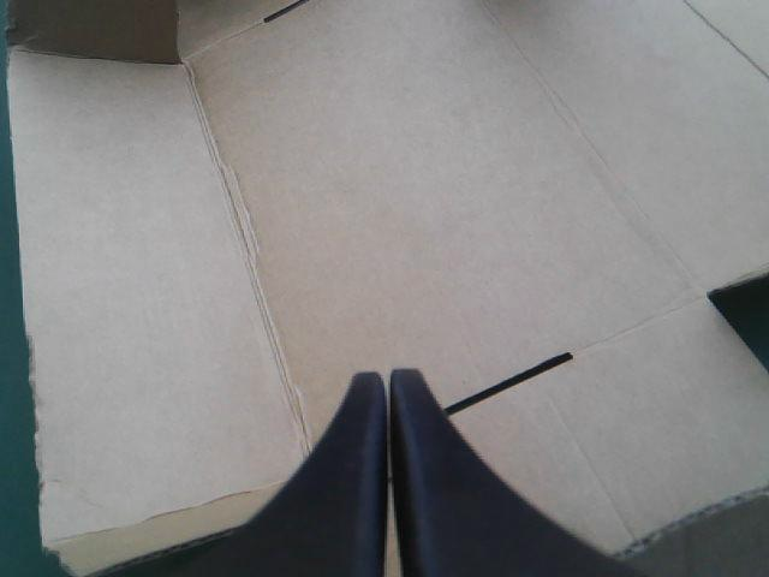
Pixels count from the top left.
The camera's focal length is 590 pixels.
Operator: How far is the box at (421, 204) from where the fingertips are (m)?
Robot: 0.225 metres, roughly.
